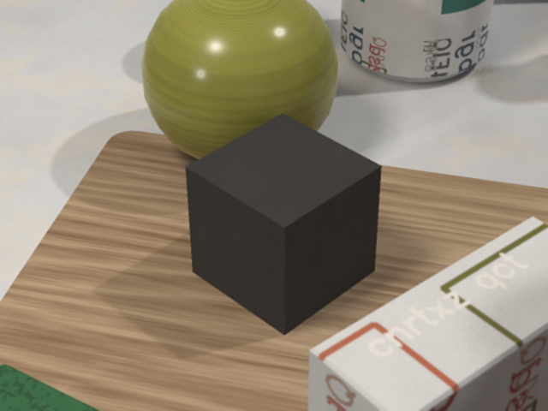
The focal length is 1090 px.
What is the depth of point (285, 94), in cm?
40.5
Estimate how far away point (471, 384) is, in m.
0.233
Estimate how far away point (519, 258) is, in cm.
26.3
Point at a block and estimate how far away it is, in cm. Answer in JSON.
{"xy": [283, 220], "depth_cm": 34.4}
